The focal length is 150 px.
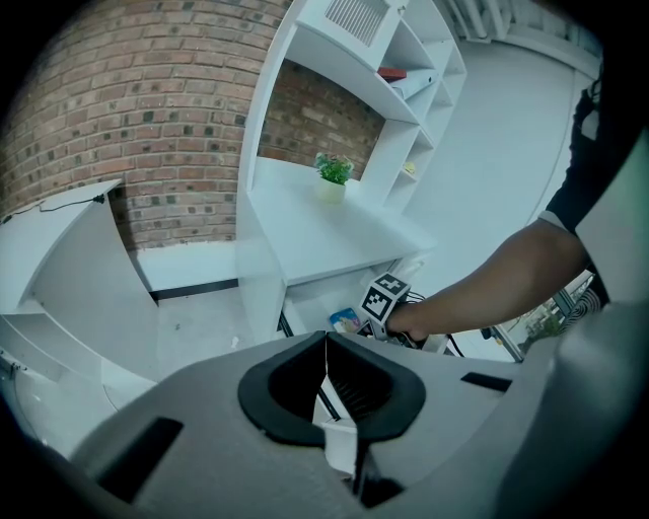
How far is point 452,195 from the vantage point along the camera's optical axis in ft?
2.951

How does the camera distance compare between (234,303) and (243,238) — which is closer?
(243,238)

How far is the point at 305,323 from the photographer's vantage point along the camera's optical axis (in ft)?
1.257

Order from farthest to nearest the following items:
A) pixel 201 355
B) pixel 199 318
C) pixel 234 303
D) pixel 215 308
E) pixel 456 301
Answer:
1. pixel 234 303
2. pixel 215 308
3. pixel 199 318
4. pixel 201 355
5. pixel 456 301

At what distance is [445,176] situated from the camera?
90.6 cm

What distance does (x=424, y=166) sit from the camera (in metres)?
0.810

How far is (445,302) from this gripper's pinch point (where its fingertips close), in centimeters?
19.8

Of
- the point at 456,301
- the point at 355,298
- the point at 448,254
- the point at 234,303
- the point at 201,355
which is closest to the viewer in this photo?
the point at 456,301

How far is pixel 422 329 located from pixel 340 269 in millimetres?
185

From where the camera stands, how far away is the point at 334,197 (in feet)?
1.892

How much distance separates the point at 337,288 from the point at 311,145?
721 millimetres

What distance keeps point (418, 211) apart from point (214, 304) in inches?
65.09

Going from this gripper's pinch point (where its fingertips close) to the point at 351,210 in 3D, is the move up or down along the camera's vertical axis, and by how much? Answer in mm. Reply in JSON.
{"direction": "up", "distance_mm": 239}

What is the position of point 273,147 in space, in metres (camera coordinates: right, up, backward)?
(-0.238, 0.513, -0.614)

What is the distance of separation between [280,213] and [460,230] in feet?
4.078

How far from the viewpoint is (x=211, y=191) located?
590 millimetres

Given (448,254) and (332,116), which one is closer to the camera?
(332,116)

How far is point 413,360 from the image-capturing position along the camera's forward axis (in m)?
0.055

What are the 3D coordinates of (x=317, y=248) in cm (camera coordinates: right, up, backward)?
(-1.2, 1.5, -30.5)

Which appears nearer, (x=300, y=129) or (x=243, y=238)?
(x=243, y=238)

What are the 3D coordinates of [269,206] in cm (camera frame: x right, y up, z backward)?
(-14.7, 13.4, -38.8)

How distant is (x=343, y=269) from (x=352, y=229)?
19.4 centimetres

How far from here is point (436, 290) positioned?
110.9cm

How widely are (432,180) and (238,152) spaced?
130.8cm

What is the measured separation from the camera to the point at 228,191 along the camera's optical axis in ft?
2.083

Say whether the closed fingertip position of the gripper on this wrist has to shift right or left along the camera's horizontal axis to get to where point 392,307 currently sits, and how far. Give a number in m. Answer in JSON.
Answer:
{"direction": "right", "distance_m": 0.116}

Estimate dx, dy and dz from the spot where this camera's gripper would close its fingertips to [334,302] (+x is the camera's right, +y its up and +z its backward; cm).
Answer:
(2.4, -9.3, -36.2)
